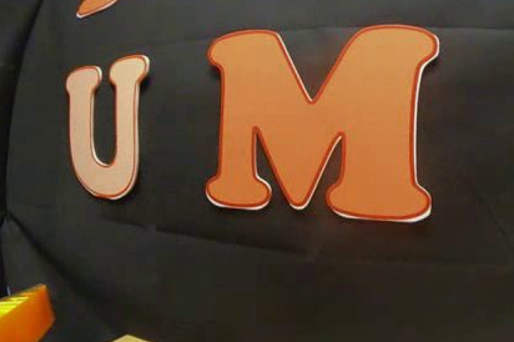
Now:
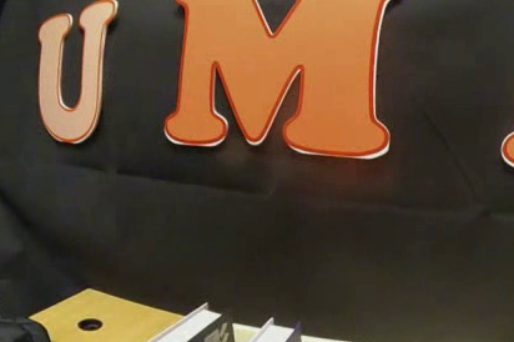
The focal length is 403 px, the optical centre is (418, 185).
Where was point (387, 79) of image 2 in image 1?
[426, 144]
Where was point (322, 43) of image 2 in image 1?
[361, 109]
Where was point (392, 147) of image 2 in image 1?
[433, 210]
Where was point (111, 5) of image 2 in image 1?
[142, 62]
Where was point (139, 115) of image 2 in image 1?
[178, 175]
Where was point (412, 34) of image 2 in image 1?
[447, 97]
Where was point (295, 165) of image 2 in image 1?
[339, 227]
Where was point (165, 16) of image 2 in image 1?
[199, 75]
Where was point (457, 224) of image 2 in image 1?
[497, 277]
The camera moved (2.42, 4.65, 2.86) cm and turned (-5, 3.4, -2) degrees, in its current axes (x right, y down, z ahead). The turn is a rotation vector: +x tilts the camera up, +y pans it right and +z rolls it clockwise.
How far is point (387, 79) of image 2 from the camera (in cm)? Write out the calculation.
Same point in image 1: (426, 144)
Lens distortion: too large to triangulate
Estimated depth ≈ 53.2 cm
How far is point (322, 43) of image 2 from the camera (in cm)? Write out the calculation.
Same point in image 1: (361, 109)
Lens distortion: too large to triangulate
Estimated depth ≈ 51.9 cm
